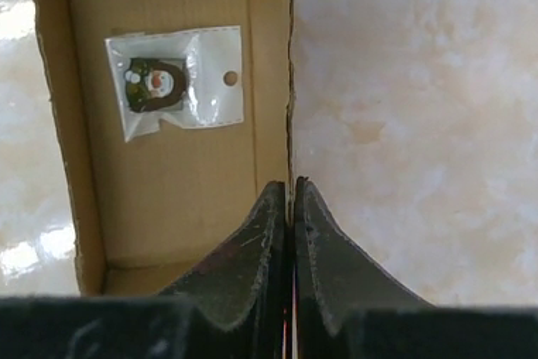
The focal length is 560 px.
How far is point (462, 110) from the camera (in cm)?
33.0
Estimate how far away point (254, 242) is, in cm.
10.1
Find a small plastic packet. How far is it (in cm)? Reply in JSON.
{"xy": [180, 79], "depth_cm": 28.6}
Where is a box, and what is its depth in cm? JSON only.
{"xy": [157, 199], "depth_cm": 30.5}
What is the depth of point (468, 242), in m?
0.347
